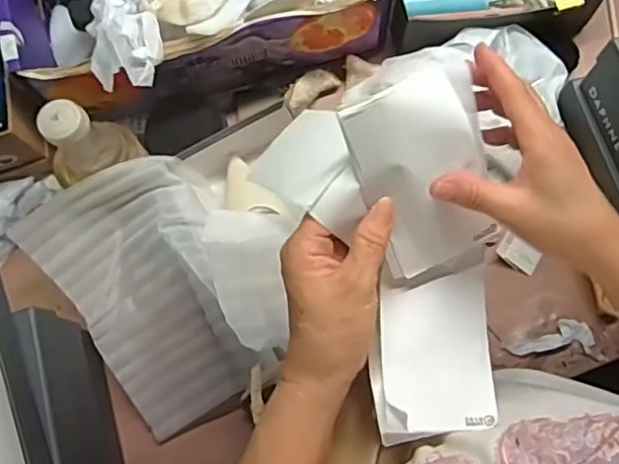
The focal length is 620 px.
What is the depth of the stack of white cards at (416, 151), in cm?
39.5
